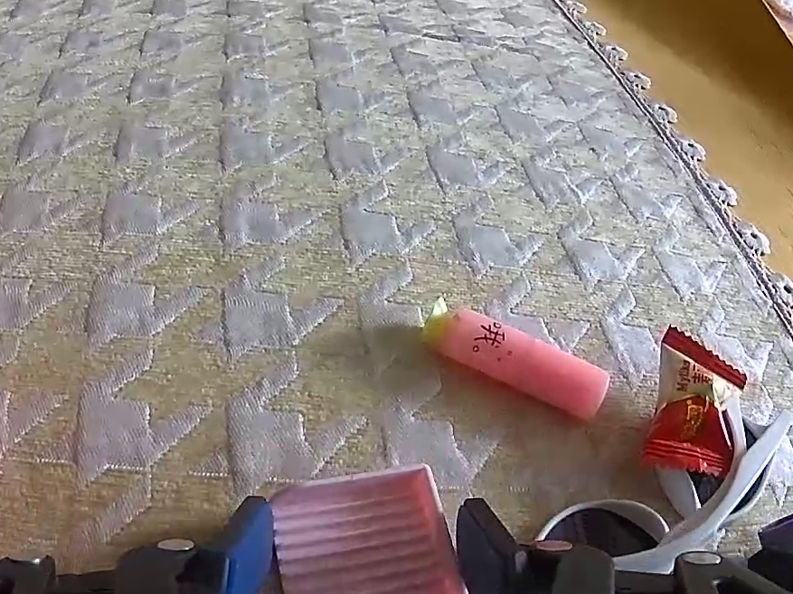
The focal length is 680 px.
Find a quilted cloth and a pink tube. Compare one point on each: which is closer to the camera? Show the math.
Quilted cloth: pixel (127, 223), depth ≈ 23.0 cm
Pink tube: pixel (469, 338), depth ≈ 20.3 cm
Compare the depths: 20.3 < 23.0
Closer to the camera: pink tube
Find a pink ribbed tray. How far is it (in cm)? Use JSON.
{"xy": [363, 546], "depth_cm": 15.7}
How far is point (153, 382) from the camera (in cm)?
19.3
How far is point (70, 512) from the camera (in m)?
0.164
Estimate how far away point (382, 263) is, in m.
0.236
